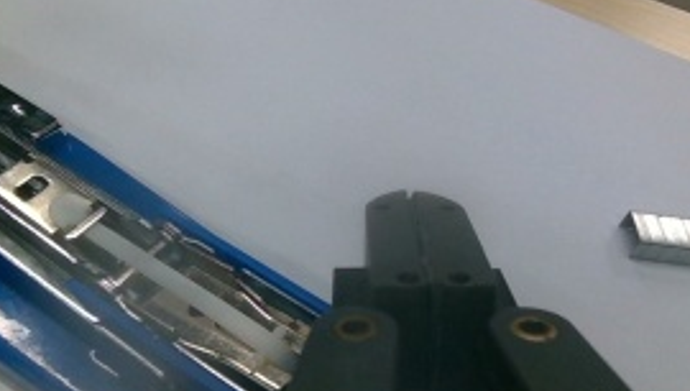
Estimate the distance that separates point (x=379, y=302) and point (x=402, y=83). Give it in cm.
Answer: 14.8 cm
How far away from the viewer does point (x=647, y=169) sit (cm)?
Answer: 19.1 cm
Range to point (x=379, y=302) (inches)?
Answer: 3.0 in
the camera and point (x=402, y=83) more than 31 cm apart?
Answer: nope
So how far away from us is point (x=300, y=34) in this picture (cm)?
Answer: 22.6 cm
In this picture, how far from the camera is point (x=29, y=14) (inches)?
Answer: 8.5 in
